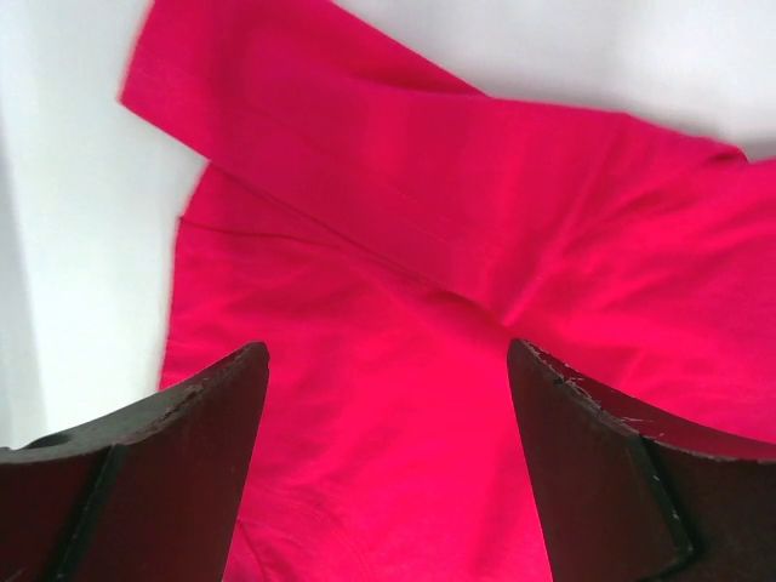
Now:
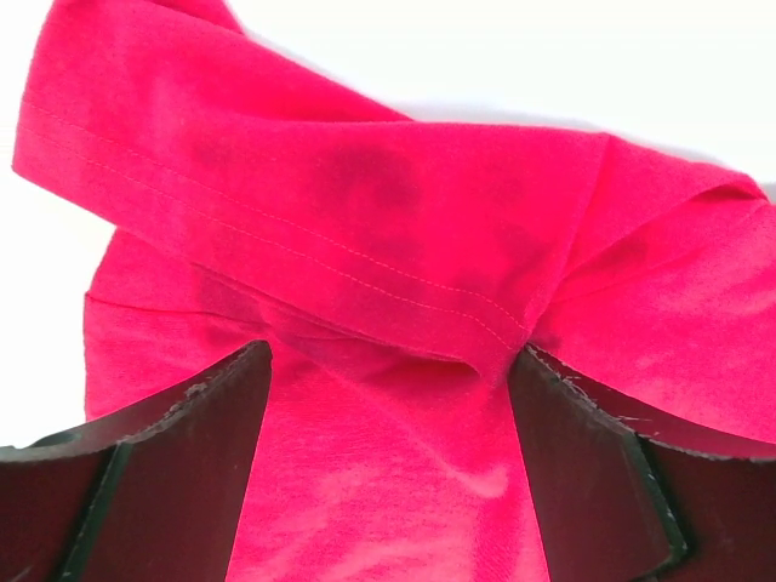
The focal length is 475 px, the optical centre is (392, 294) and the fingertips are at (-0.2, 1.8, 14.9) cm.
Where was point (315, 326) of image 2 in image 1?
[371, 257]
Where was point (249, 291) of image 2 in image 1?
[318, 224]
